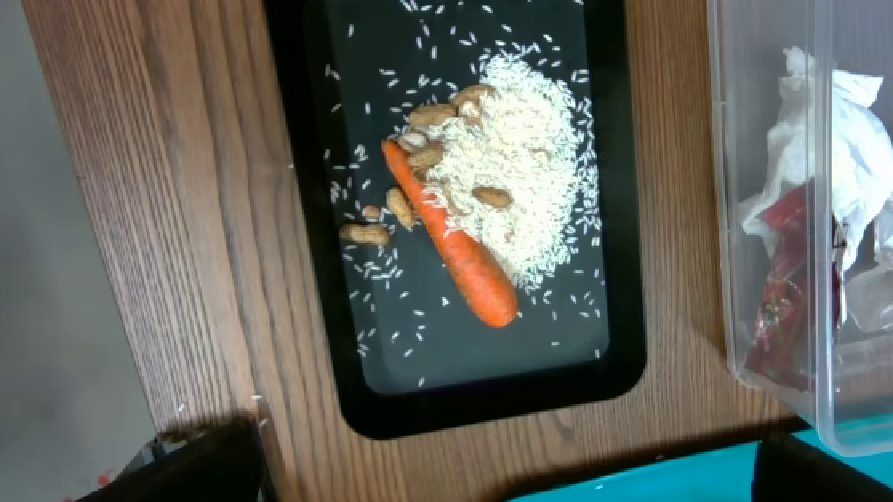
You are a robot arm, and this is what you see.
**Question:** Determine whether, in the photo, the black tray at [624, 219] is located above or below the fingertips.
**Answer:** The black tray at [624, 219] appears above the fingertips in the photo.

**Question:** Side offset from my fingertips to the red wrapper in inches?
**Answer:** I need to move sideways to line up with the red wrapper, and the move is 6.7 inches right.

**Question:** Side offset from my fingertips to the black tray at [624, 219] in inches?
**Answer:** I need to move sideways to line up with the black tray, and the move is 3.0 inches right.

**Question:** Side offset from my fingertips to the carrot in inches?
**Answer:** I need to move sideways to line up with the carrot, and the move is 1.3 inches left.

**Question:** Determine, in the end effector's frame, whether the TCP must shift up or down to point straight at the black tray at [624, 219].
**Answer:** For pointing at the black tray at [624, 219], the required vertical shift in gripper coordinates is down.

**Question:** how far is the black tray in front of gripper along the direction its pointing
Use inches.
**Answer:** Ignoring sideways offset, the black tray is ahead of the fingertips along the gripper's axis by 9.9 inches.

